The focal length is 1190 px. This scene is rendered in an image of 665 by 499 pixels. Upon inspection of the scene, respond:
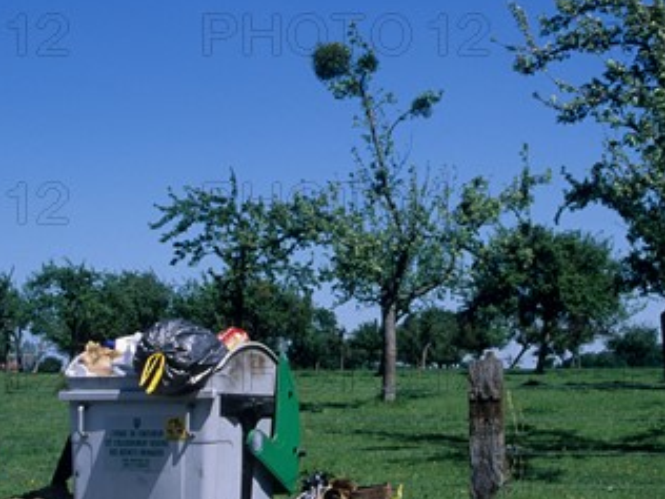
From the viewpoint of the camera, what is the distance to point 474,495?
8.82 meters

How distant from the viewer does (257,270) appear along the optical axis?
35837 millimetres

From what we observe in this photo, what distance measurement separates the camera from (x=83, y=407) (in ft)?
32.9

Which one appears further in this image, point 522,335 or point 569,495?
point 522,335

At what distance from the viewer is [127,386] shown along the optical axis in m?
9.73

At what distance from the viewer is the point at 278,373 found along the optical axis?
33.1ft

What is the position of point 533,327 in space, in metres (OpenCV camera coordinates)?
(12.46, 4.83, 72.87)

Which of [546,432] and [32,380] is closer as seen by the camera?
[546,432]

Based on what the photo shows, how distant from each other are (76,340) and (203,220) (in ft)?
125

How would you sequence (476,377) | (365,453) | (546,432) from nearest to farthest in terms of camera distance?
(476,377) < (365,453) < (546,432)

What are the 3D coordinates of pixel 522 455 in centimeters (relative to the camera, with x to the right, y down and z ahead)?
(252, 274, 1557)

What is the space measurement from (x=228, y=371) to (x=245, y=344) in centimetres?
32

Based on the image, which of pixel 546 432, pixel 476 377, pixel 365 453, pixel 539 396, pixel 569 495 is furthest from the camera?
pixel 539 396

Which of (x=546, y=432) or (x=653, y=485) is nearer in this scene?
(x=653, y=485)

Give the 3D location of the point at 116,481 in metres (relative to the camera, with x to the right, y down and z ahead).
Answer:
(-1.74, 1.87, 9.70)

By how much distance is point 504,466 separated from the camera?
8703mm

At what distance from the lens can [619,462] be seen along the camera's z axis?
52.9 feet

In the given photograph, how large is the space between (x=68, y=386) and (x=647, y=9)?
12935 millimetres

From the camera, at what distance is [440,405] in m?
28.5

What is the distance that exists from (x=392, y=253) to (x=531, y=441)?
1616 centimetres

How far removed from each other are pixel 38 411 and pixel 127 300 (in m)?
44.7

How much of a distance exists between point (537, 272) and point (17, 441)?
46.2m

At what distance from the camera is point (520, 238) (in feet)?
120
